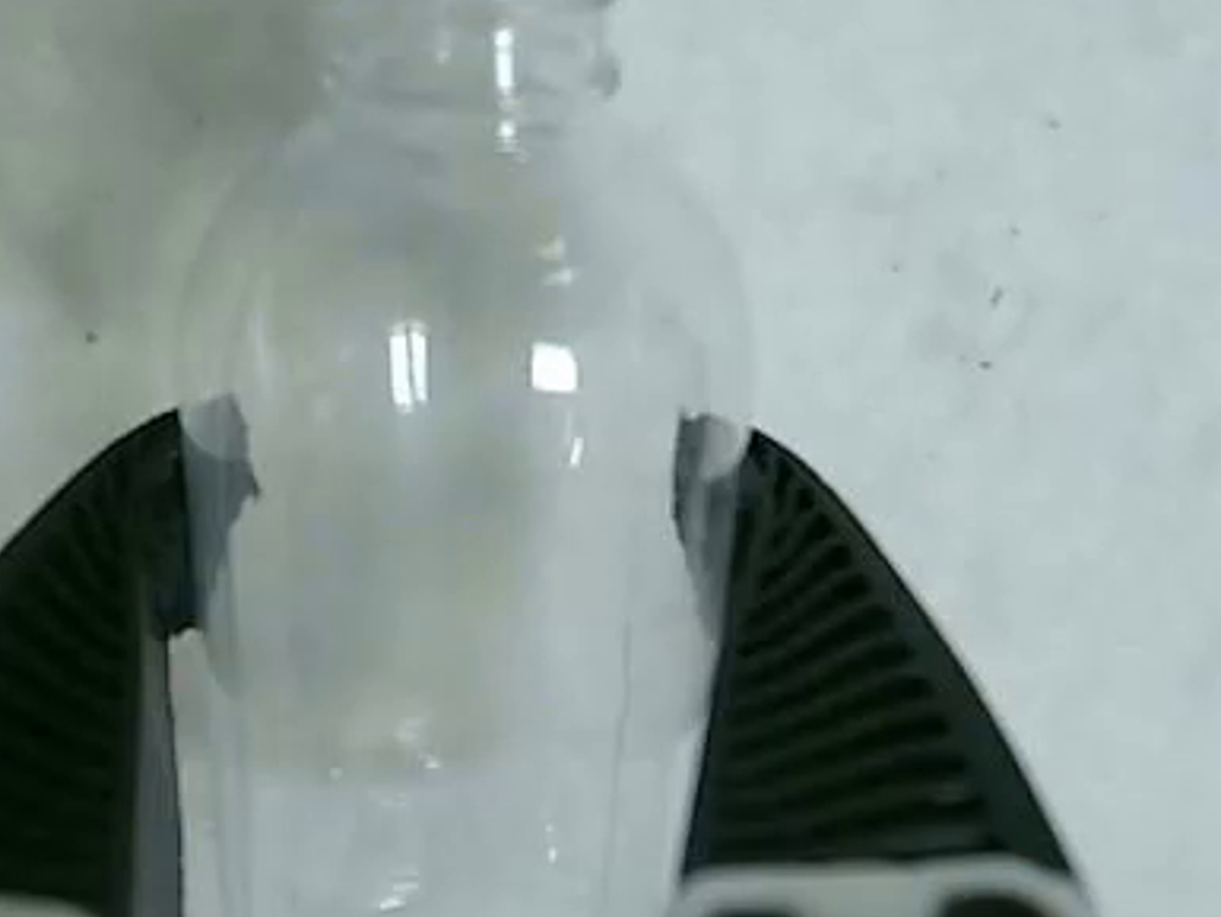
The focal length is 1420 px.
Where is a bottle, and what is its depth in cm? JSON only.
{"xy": [467, 312], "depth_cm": 13.7}
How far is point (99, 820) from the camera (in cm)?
8.9
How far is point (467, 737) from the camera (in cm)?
14.9
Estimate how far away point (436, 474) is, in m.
0.140
